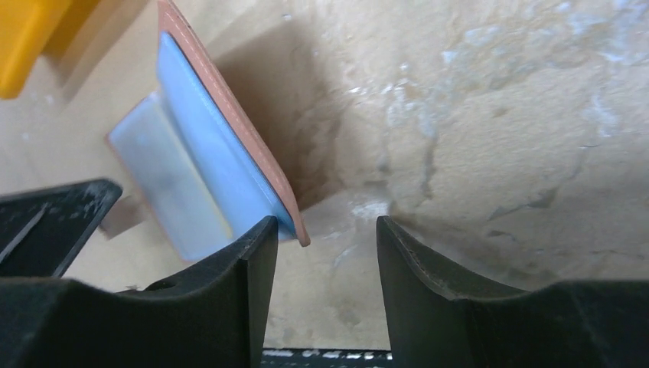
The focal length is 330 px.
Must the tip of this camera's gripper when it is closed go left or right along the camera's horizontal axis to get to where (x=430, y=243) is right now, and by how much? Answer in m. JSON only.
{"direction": "right", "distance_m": 0.047}

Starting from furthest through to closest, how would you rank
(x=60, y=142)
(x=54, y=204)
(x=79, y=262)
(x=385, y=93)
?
(x=79, y=262), (x=60, y=142), (x=54, y=204), (x=385, y=93)

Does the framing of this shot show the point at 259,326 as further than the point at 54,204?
No

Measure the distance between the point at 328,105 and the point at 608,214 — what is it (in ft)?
0.373

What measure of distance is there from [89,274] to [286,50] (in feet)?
1.092

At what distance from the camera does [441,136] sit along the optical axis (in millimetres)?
131

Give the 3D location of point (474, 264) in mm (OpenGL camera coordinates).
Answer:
(63, -33, -145)

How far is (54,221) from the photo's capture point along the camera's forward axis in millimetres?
168

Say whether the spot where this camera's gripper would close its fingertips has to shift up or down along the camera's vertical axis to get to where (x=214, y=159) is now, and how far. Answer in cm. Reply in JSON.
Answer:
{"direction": "up", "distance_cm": 3.0}

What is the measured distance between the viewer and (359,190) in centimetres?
15.7

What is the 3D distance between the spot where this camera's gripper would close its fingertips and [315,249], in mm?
39

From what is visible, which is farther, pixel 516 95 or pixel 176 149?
pixel 176 149

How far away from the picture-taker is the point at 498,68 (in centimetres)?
11.4

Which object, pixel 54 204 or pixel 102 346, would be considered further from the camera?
pixel 54 204

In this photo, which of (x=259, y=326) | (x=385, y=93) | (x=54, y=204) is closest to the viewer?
(x=259, y=326)

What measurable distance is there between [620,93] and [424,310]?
93 millimetres

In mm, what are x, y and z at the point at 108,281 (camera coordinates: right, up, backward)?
(-218, -90, -323)

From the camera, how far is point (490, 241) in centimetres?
13.8

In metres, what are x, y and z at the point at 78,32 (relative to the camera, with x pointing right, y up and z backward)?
(-0.159, 0.099, -0.207)

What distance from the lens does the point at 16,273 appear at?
0.508 feet

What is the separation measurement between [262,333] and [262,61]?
0.117m

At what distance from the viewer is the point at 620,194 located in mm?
111

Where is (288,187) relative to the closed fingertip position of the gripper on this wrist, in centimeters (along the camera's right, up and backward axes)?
(-1.5, 1.6, 1.6)

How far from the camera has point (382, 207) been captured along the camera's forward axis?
15.5 cm

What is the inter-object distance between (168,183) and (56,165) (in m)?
0.162

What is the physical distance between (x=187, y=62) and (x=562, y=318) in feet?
0.457

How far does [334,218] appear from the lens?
170 mm
